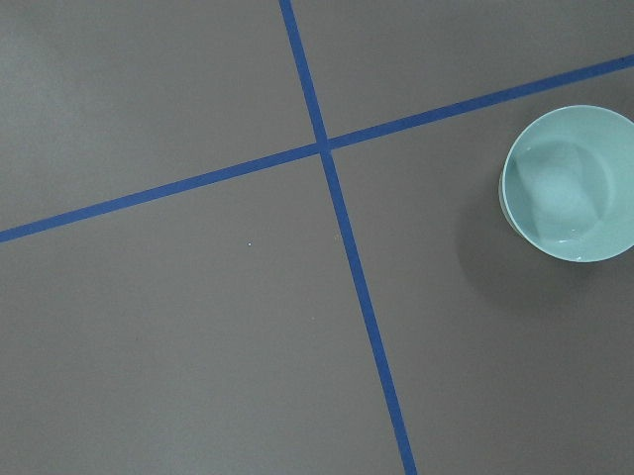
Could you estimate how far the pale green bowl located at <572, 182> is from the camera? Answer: approximately 398 mm
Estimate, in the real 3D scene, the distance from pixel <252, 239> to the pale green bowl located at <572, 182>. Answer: approximately 285 mm
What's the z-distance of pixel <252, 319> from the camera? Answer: approximately 416 mm
